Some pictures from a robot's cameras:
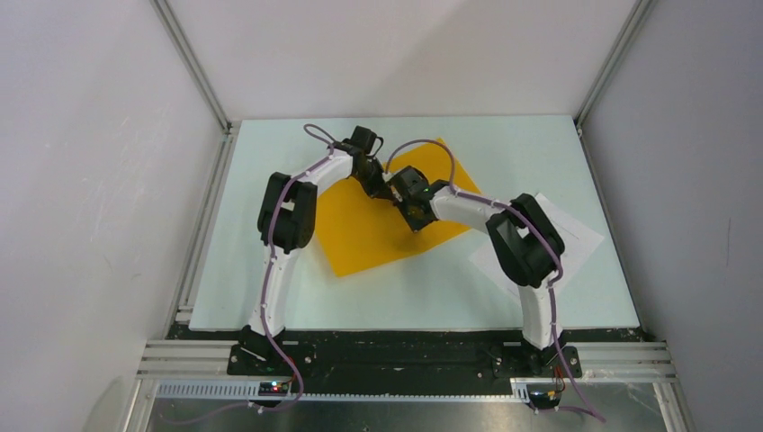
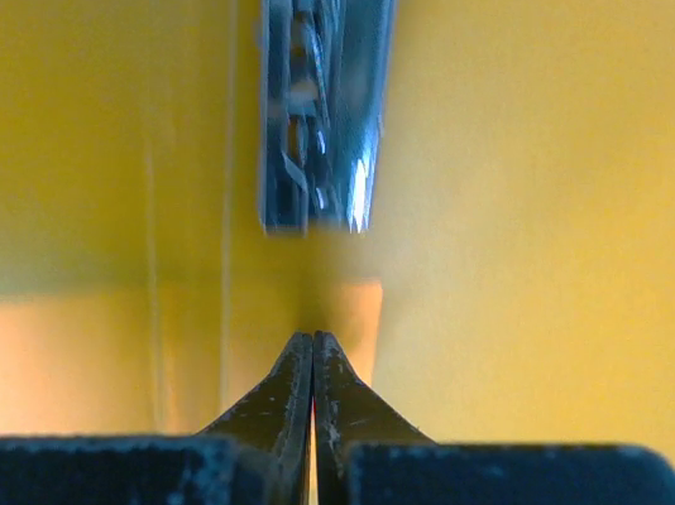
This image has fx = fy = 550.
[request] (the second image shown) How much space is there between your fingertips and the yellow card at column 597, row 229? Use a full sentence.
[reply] Distance from the claw tips to the yellow card at column 597, row 229 is estimated at 82 mm.
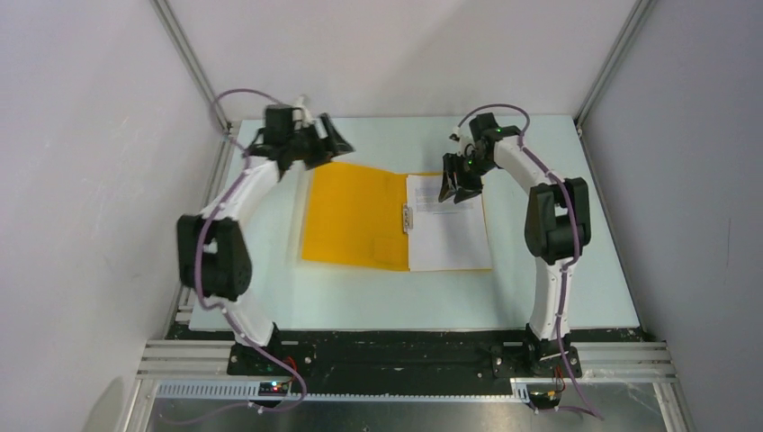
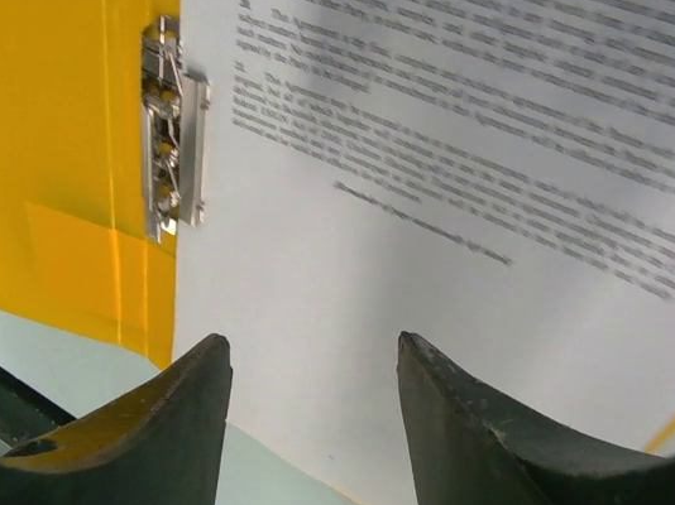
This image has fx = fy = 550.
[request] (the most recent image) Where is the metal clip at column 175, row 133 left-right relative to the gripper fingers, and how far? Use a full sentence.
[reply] With respect to the gripper tips, the lateral displacement of the metal clip at column 175, row 133 is 57 mm to the left.
